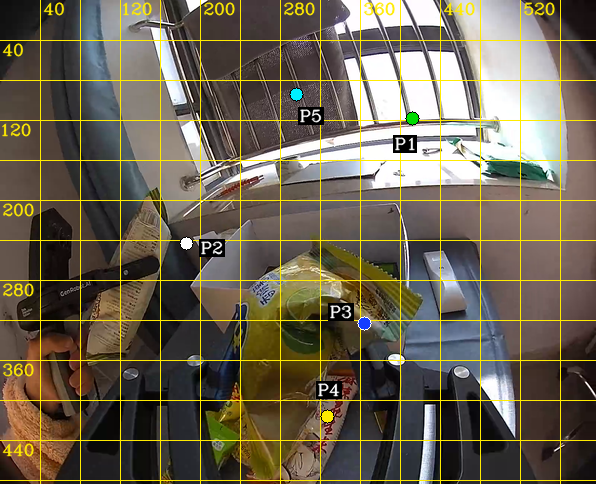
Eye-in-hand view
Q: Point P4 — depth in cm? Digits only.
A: 18.8
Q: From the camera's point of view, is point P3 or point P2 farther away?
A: point P2
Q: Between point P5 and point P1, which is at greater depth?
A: point P5
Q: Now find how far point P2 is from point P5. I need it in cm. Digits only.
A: 69.2
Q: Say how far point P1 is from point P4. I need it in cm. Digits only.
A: 88.0
